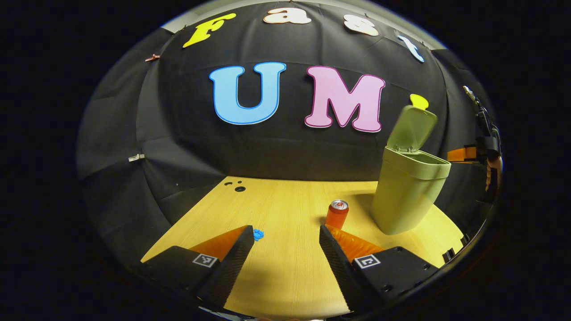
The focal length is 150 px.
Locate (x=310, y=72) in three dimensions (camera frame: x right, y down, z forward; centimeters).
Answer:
(10.2, -41.4, 45.6)

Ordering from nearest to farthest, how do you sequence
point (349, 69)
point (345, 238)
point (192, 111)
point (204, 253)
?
point (204, 253) < point (345, 238) < point (349, 69) < point (192, 111)

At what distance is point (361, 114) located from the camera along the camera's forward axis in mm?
510

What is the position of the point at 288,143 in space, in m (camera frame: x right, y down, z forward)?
(0.014, -0.102, 0.611)

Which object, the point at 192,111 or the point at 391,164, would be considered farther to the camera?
the point at 192,111

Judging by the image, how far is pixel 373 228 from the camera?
371 mm

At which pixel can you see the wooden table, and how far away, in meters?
(285, 210), 0.506 meters

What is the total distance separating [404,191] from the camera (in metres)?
0.266

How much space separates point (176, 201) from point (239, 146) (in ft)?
1.699

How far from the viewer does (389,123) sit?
1.607 feet

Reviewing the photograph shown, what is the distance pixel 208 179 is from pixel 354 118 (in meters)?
0.809

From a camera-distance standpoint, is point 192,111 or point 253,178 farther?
point 253,178

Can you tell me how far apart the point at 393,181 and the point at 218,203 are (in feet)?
2.055

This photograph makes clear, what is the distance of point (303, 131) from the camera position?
1.912 feet

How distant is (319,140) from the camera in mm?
595

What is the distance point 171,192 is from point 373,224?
3.205 ft

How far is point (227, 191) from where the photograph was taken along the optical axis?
609 millimetres

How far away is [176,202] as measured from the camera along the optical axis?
60.1cm
